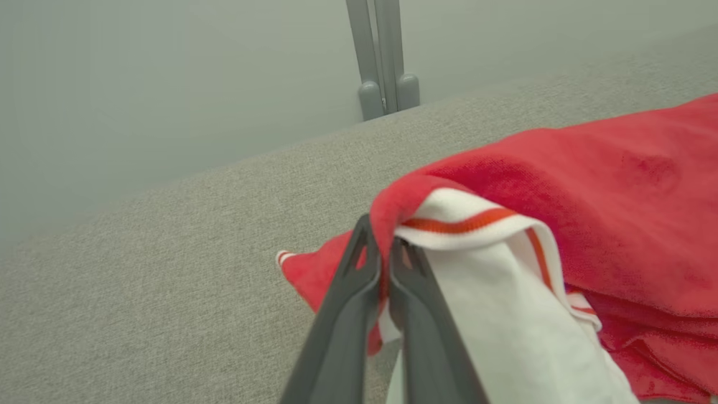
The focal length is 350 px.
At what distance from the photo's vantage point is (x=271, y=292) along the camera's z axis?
219 mm

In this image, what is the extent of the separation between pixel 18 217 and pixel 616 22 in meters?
1.167

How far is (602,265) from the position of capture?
140 mm

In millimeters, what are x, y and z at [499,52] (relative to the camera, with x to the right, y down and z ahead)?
(257, -275, 633)

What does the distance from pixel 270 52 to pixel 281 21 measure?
1.88 inches

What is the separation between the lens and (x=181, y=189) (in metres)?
0.317

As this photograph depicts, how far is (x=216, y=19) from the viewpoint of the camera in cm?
49.1

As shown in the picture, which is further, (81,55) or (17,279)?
(81,55)

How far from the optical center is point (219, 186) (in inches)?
12.12

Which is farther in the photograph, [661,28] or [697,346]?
[661,28]

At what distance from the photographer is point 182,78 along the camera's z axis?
21.06 inches

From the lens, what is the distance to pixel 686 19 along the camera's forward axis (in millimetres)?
683

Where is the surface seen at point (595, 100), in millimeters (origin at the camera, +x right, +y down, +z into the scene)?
(208, -90, 298)

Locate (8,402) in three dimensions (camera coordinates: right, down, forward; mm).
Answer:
(-209, 120, 201)

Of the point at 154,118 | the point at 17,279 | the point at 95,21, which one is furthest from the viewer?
the point at 154,118

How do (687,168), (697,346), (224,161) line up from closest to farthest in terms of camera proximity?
(697,346) → (687,168) → (224,161)

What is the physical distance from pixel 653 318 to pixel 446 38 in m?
0.548

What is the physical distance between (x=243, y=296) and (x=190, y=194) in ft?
0.432

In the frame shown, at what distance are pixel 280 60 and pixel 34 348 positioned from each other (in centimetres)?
46.6

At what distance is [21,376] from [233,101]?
18.10 inches

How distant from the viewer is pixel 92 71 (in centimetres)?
49.5

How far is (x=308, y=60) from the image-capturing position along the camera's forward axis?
565 mm

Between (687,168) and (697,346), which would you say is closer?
(697,346)
